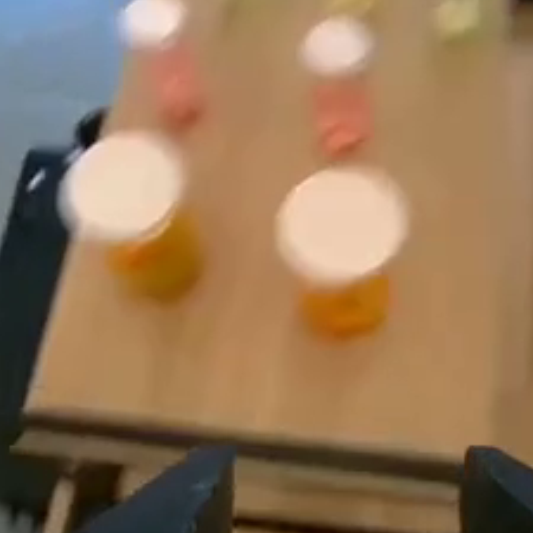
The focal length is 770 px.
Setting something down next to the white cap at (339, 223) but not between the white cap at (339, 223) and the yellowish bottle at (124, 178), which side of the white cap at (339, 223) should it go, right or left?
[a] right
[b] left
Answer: a
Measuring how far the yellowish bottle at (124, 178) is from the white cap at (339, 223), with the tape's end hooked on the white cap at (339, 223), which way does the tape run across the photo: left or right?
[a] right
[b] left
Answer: b
